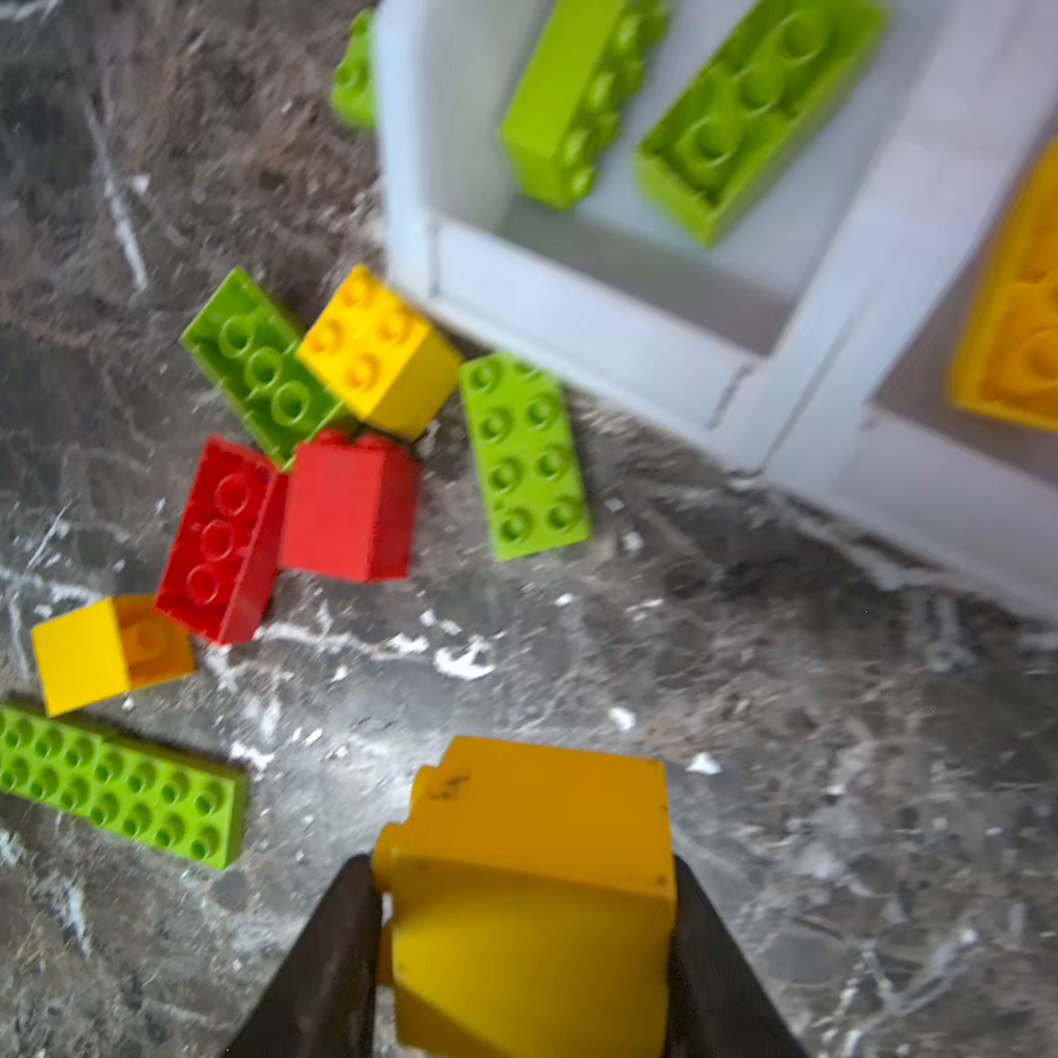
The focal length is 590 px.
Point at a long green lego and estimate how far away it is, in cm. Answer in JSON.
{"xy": [775, 78], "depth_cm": 16.1}
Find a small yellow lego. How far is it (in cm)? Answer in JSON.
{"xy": [111, 648], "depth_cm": 21.0}
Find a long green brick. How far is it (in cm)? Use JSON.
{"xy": [164, 799], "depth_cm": 22.5}
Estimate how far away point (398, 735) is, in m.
0.216
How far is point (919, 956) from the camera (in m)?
0.173
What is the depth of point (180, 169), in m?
0.241
